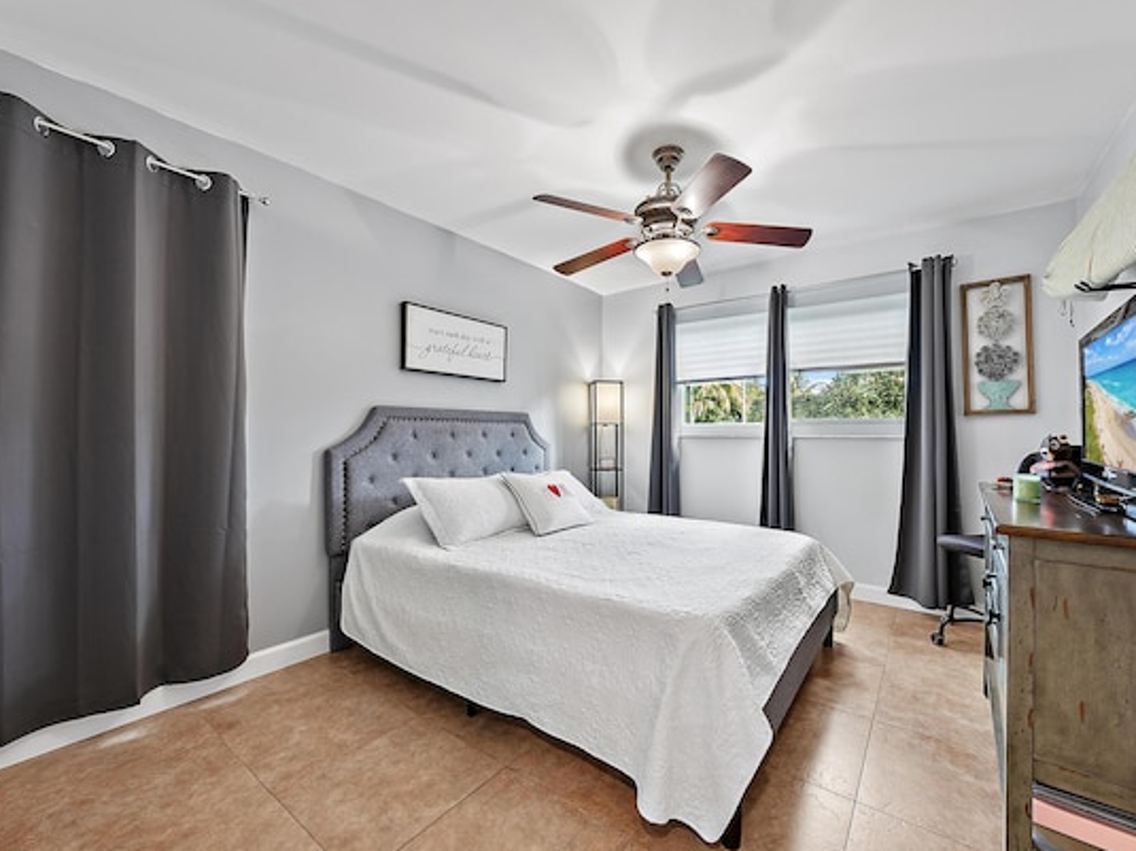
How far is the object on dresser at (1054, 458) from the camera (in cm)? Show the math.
Endpoints: (1054, 434), (1054, 489)
True span ≈ 22.3 cm
Span in pixels = 489 - 434 = 55 px
Focal length ≈ 490 px
Depth = focal length × true span / span in pixels = 490 × 22.3 / 55 = 198.7 cm
